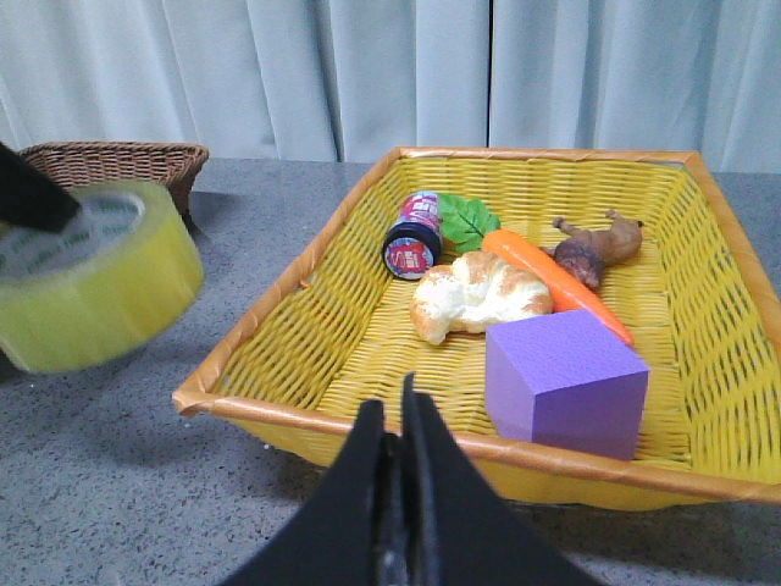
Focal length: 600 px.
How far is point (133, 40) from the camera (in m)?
0.789
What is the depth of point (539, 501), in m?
0.301
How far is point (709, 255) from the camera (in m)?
0.416
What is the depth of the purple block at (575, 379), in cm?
29.6
